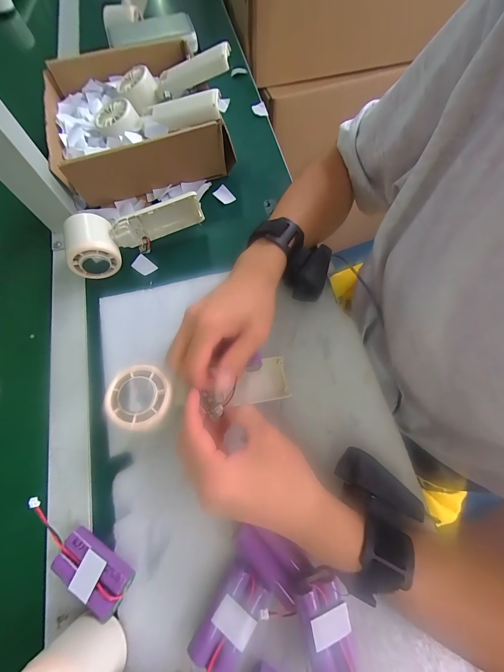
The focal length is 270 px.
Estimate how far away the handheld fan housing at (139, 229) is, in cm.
32.8
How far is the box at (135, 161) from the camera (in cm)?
38.1
